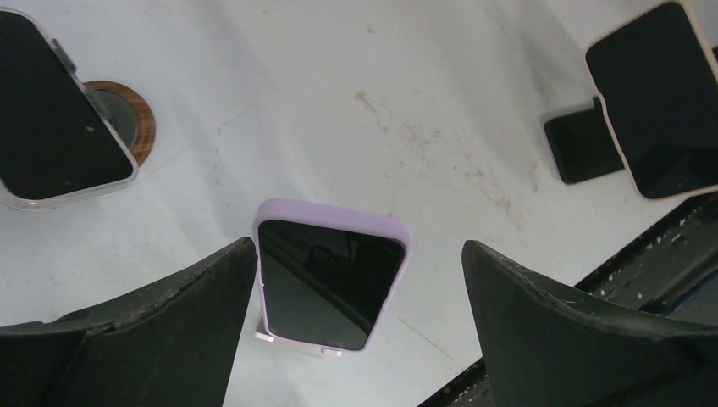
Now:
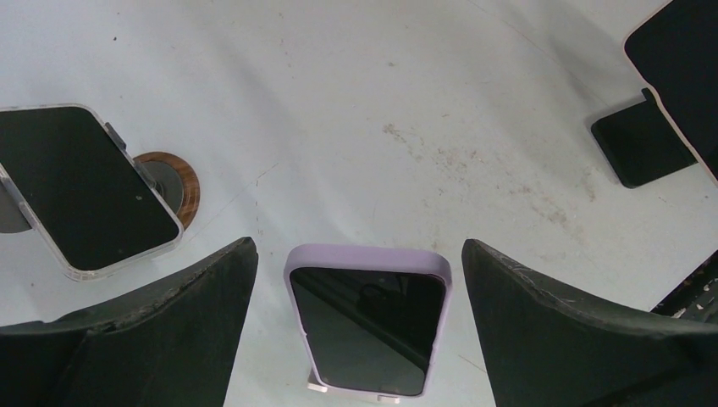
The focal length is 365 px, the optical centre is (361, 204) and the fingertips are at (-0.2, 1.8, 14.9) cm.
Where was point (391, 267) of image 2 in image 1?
[357, 228]
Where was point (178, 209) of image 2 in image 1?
[130, 146]
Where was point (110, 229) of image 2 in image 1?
[56, 158]
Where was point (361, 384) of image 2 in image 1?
[307, 336]
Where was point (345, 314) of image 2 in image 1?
[293, 271]
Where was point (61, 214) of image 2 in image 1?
out of view
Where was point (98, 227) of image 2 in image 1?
[42, 155]
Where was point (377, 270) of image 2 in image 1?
[344, 230]
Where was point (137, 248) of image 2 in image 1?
[86, 182]
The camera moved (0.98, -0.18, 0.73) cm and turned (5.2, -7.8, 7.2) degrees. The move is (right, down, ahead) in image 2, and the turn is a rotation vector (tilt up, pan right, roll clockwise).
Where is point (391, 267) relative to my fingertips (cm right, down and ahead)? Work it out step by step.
Match in image 1: (357, 228)
Lens distortion: small
With the camera's turn undone = (357, 228) rotated by (-5.2, 7.8, -7.2) degrees = (412, 259)
Parallax in x = 412 - 391 = 21 px
Pixels from centre = 412 - 361 = 51 px
Depth = (focal length × move right - pixels from centre × move ahead) / parallax = (365 × 0.98 - 51 × 0.73) / 21 = (357.7 - 37.23) / 21 = 320.47 / 21 = 15.3 cm
Right of the camera = (x - centre x) × depth / focal length = (391 - 361) × 15.3 / 365 = 1.3 cm
Down from the camera = (y - centre y) × depth / focal length = (267 - 204) × 15.3 / 365 = 2.6 cm
Offset = (right, down, depth) - fingertips = (1.3, 2.6, 15.3) - (-0.2, 1.8, 14.9) = (1.5, 0.8, 0.4) cm
Is that point where the fingertips would close? yes
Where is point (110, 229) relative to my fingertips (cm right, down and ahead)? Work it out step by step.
Match in image 1: (56, 158)
Lens distortion: small
With the camera's turn undone = (56, 158) rotated by (-5.2, 7.8, -7.2) degrees = (132, 226)
Parallax in x = 132 - 110 = 22 px
Pixels from centre = 132 - 361 = -229 px
Depth = (focal length × move right - pixels from centre × move ahead) / parallax = (365 × 0.98 - (-229) × 0.73) / 22 = (357.7 - (-167.17)) / 22 = 524.87 / 22 = 23.9 cm
Right of the camera ≈ -16.6 cm
Down from the camera ≈ 1.7 cm
Offset = (right, down, depth) - fingertips = (-16.6, 1.7, 23.9) - (-0.2, 1.8, 14.9) = (-16.4, -0.1, 9.0) cm
Is that point where the fingertips would close? no
